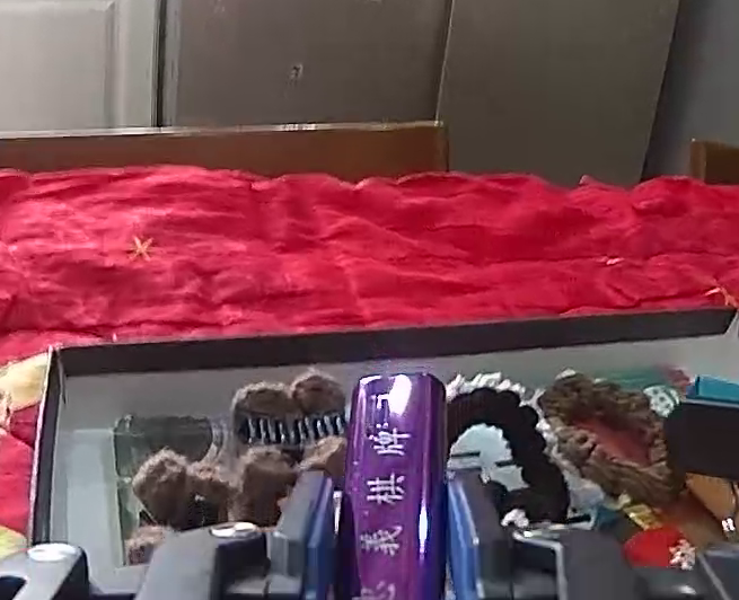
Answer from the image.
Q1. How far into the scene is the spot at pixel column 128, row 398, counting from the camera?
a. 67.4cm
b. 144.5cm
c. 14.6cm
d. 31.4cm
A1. d

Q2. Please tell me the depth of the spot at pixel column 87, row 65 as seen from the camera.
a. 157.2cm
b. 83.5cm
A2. a

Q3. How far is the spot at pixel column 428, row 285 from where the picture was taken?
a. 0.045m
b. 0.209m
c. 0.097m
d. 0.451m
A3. d

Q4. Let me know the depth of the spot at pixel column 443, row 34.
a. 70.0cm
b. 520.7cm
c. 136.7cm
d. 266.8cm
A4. c

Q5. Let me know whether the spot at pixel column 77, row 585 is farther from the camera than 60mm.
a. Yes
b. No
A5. a

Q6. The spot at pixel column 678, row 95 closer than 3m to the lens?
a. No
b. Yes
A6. b

